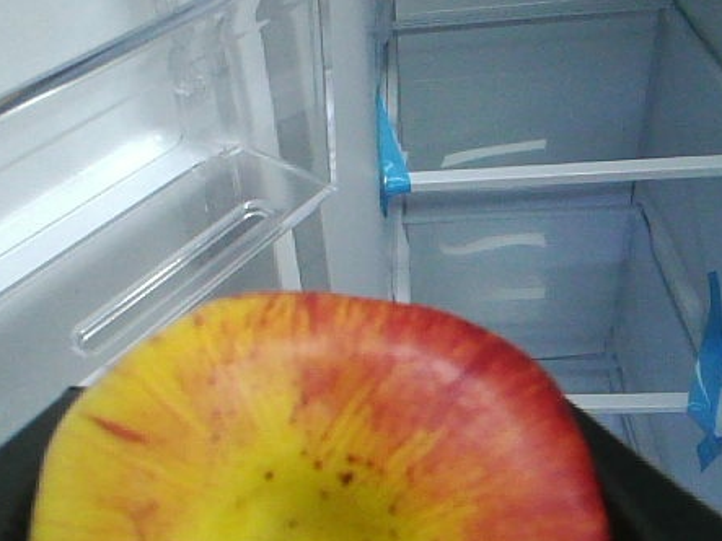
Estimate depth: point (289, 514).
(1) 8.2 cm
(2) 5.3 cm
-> (1) 8.2 cm
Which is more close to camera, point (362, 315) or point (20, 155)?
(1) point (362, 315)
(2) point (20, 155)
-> (1) point (362, 315)
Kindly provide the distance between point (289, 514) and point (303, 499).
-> 0.2 cm
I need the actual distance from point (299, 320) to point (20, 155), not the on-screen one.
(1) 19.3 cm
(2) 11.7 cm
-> (1) 19.3 cm
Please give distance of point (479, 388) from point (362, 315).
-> 1.6 cm
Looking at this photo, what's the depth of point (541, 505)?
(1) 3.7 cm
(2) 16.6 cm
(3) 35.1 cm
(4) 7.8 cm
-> (4) 7.8 cm
